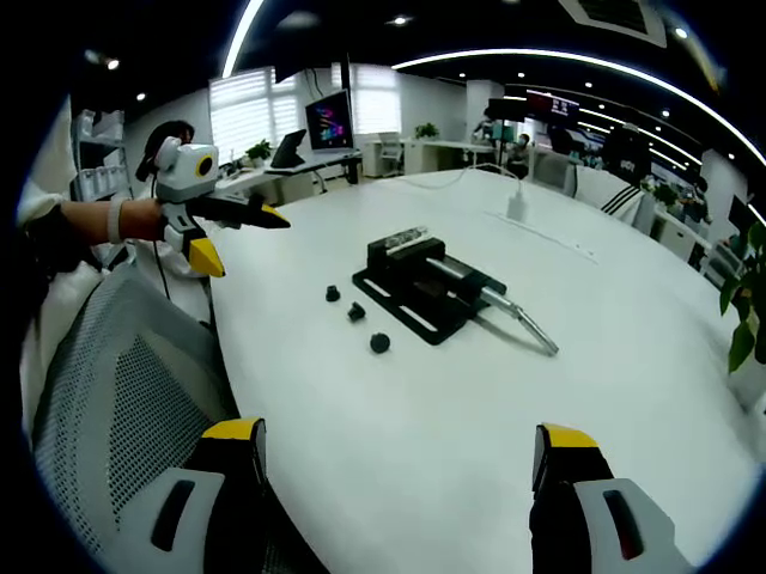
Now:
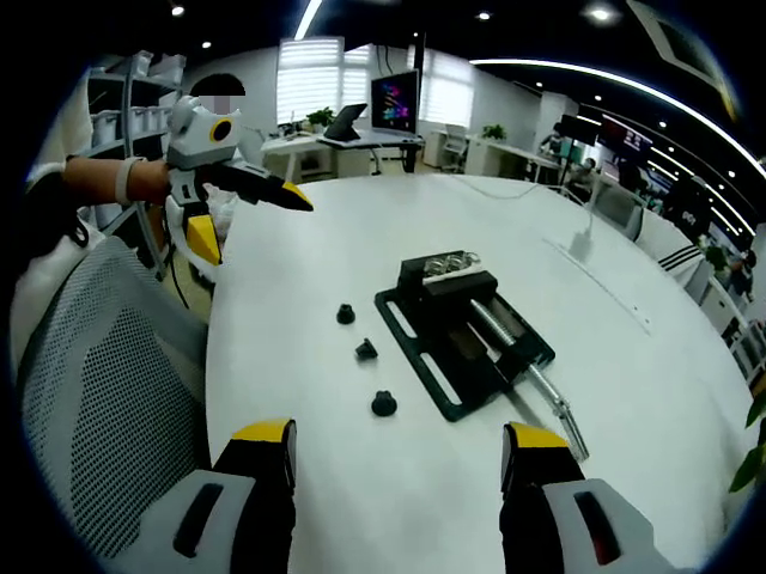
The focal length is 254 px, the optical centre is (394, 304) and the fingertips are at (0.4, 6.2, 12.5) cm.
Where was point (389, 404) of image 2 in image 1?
[384, 341]
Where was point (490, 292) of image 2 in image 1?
[441, 252]
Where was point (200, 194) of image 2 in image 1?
[194, 222]
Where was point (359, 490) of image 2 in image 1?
[376, 409]
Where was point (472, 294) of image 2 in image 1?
[426, 254]
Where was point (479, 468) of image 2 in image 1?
[465, 375]
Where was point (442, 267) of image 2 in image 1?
[399, 240]
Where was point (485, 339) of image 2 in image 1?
[443, 282]
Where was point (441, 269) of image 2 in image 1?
[398, 242]
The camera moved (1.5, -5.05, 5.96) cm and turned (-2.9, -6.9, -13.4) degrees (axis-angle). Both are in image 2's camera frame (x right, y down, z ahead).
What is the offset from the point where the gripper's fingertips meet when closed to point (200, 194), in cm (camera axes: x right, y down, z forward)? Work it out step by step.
Same point in image 1: (194, 222)
Lens distortion: too large to triangulate
Depth by eye ~ 16.5 cm
Right of the camera ~ -17.8 cm
Down from the camera ~ -10.1 cm
From the fingertips = (right, down, depth) - fingertips = (-17.8, -10.1, 16.5) - (0.4, 6.2, 12.5) = (-18.2, -16.3, 4.0) cm
Between the fingers? no
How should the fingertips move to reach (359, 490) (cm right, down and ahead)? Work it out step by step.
Same point in image 1: (376, 409)
Lens distortion: too large to triangulate
Depth by eye ~ 13.1 cm
Right of the camera ~ -2.3 cm
Down from the camera ~ 12.1 cm
From the fingertips = (right, down, depth) - fingertips = (-2.3, 12.1, 13.1) - (0.4, 6.2, 12.5) = (-2.7, 5.9, 0.6) cm
Between the fingers? no
